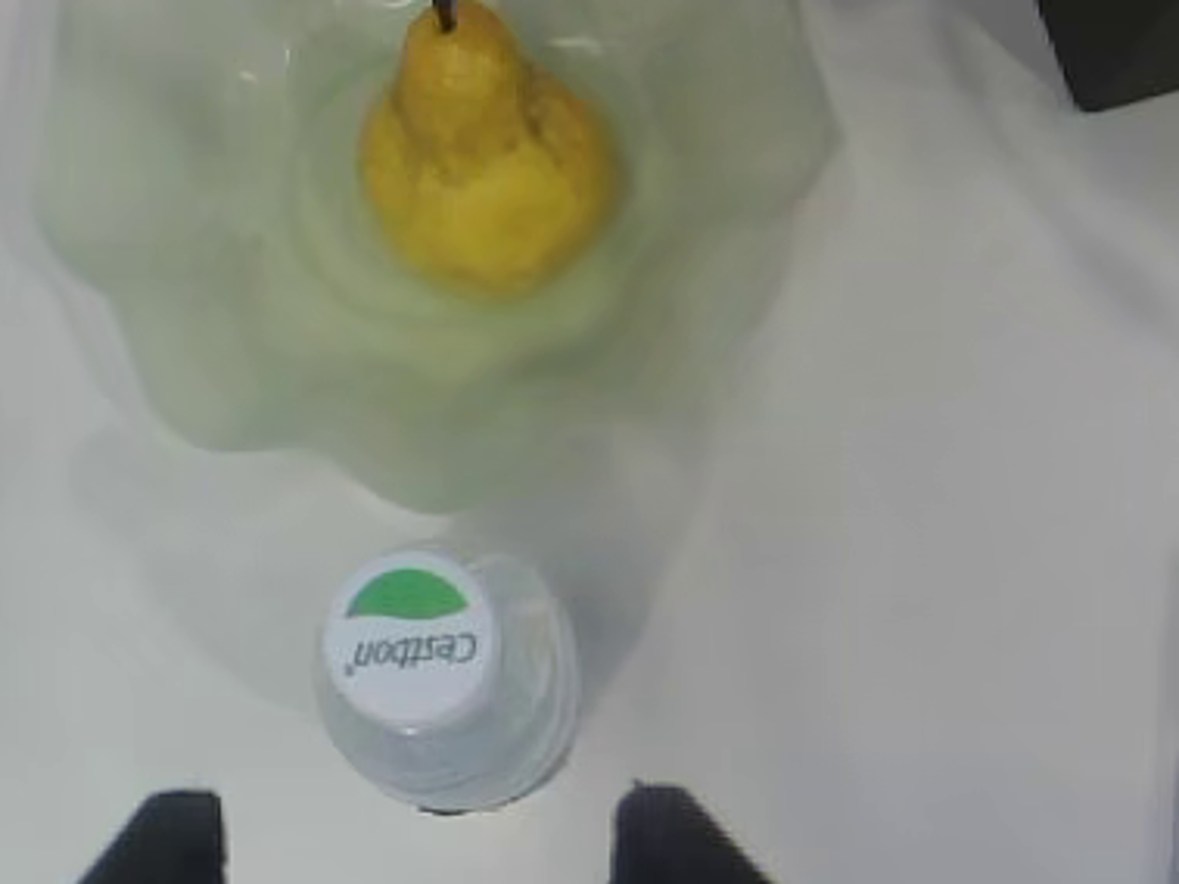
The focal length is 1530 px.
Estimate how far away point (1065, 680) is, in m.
0.42
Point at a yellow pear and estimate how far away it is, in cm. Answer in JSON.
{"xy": [489, 166], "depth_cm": 40.3}
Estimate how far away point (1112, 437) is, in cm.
43.6
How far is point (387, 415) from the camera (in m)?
0.44
